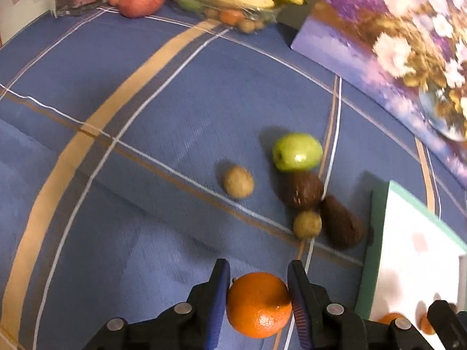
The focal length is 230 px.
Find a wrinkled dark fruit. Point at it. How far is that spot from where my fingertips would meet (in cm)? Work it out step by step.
Where the fingertips would meet: pixel (255, 264), depth ≈ 13.1 cm
Wrinkled dark fruit: pixel (344, 228), depth ≈ 19.5 cm
Forward = object depth - fingertip depth = 19.5 - 13.1 = 6.4 cm
Right of the fingertips ≈ 8.0 cm
Down from the fingertips ≈ -1.4 cm
Total distance = √(forward² + right² + down²) = √(6.4² + 8.0² + (-1.4)²) = 10.3 cm
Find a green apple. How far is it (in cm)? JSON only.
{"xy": [296, 150], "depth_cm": 19.4}
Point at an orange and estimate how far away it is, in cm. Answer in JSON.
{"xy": [259, 303], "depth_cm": 10.0}
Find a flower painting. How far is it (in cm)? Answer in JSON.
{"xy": [422, 69], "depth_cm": 25.9}
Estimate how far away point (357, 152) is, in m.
0.27
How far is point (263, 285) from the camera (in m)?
0.11
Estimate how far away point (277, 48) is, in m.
0.30
